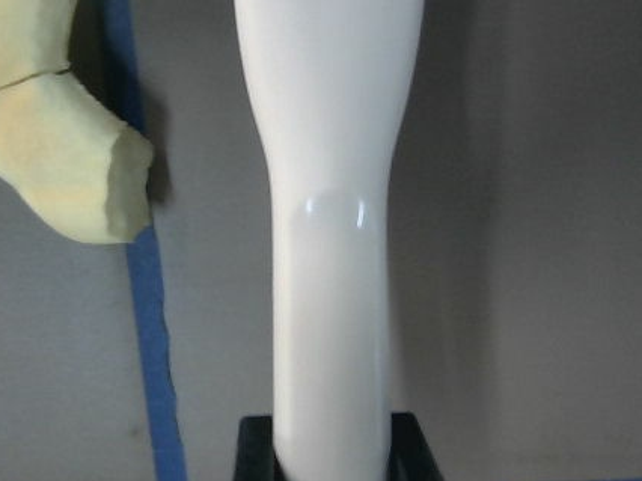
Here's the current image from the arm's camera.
From the camera, how far is point [449, 9]? [mm]
187 millimetres.
Are the camera and point [115, 299] separated by more than 100 millimetres?
Yes.
Camera distance of the cream crescent slice located at [39, 100]? [mm]
165 millimetres.
camera to point [463, 353] distance pls
[mm]
213 millimetres.
Does point [496, 306] fall at a range of less than 100 millimetres from the camera?
No.
